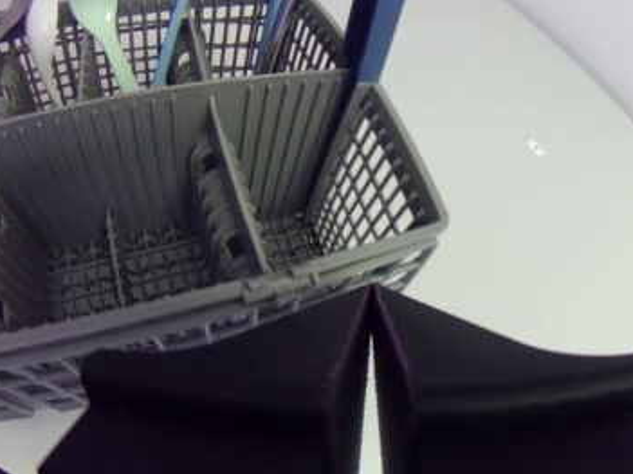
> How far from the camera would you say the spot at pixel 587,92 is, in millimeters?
around 434 millimeters
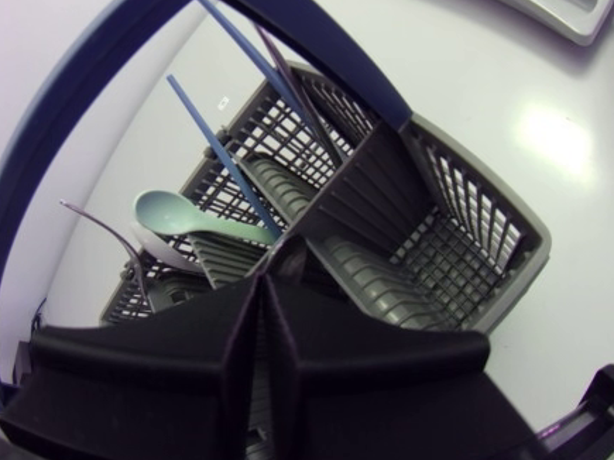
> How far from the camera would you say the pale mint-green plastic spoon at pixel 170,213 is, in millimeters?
around 166 millimeters
